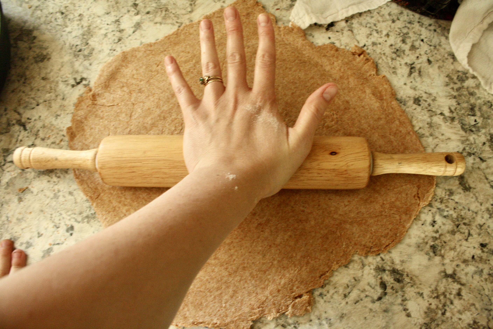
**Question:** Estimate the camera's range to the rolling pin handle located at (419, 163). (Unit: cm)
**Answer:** 36.0 cm

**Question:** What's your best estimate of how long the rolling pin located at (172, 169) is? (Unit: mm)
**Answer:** 425 mm

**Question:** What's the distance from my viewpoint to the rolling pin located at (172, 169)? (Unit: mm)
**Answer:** 356 mm

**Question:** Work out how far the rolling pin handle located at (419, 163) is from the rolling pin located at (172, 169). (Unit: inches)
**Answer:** 9.2 in

